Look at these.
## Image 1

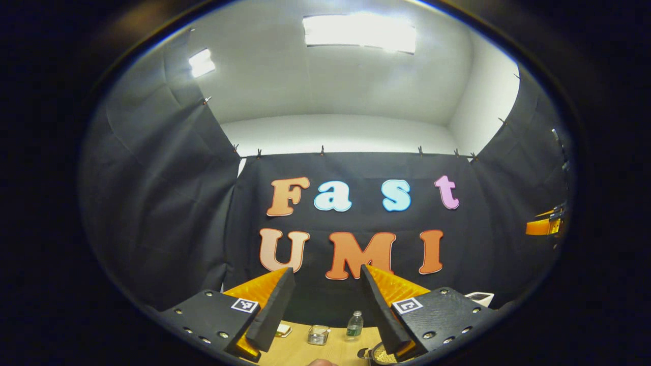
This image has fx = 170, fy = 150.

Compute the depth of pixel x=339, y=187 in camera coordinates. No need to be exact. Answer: 65 centimeters.
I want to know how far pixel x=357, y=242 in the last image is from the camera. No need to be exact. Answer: 54 centimeters.
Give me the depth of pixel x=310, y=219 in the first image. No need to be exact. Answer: 60 centimeters.
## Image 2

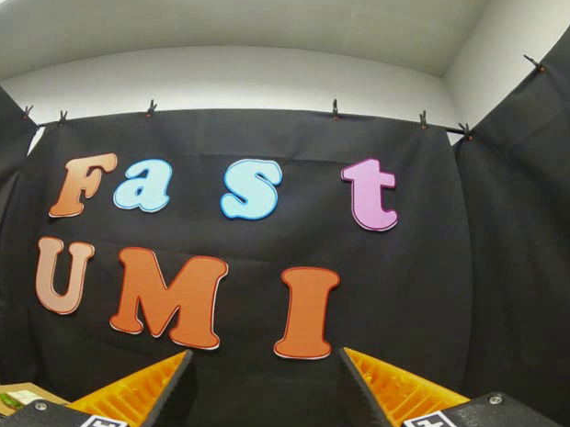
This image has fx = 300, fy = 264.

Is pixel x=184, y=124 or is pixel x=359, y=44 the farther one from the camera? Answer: Pixel x=359, y=44.
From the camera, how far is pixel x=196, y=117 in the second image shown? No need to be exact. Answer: 103 centimeters.
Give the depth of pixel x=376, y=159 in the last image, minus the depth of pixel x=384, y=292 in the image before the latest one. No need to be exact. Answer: 81 centimeters.
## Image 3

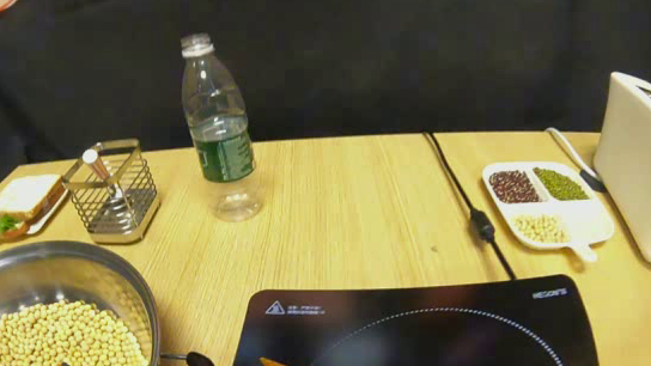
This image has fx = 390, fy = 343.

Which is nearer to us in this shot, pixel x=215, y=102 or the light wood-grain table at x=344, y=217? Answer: Pixel x=215, y=102.
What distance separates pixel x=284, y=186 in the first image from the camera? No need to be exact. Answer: 67 centimeters.
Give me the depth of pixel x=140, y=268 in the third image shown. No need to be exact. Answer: 36 centimeters.
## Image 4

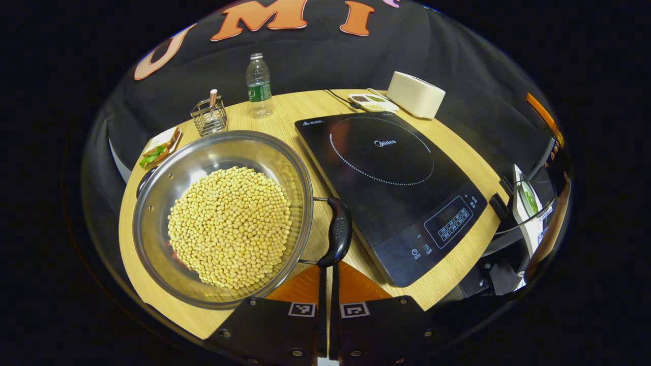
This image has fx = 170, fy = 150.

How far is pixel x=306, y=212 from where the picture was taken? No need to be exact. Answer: 15 centimeters.
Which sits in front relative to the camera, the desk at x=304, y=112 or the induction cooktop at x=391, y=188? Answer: The induction cooktop.
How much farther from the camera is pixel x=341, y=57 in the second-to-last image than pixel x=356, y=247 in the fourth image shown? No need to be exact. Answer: 35 centimeters.
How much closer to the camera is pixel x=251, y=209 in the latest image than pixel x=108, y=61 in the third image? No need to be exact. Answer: 30 centimeters.
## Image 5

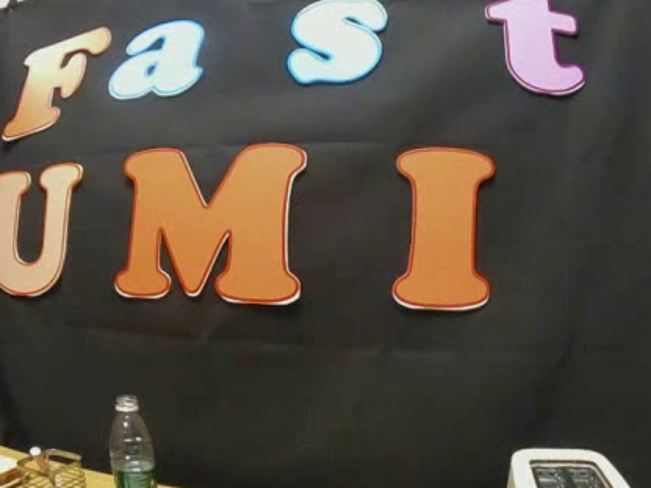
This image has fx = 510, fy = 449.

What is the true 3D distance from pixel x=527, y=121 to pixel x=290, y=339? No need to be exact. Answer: 55 centimeters.
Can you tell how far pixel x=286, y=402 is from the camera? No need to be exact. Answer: 76 centimeters.
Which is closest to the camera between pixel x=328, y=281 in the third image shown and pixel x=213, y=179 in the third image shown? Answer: Pixel x=328, y=281 in the third image shown.
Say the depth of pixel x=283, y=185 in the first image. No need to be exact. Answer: 68 centimeters.
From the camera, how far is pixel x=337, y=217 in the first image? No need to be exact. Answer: 59 centimeters.
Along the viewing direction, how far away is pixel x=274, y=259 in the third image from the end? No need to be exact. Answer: 38 centimeters.
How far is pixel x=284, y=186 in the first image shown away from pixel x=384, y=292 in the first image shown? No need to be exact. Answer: 62 centimeters.
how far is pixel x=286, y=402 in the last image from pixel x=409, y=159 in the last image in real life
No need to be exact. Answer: 47 centimeters.
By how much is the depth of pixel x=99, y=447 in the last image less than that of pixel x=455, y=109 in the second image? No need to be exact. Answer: 83 centimeters.
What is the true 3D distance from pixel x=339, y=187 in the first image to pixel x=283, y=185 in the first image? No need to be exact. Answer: 23 centimeters.
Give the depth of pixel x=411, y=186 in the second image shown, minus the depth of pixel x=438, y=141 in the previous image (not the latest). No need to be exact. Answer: 49 centimeters.
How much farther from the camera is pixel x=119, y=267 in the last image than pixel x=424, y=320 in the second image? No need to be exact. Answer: 14 centimeters.
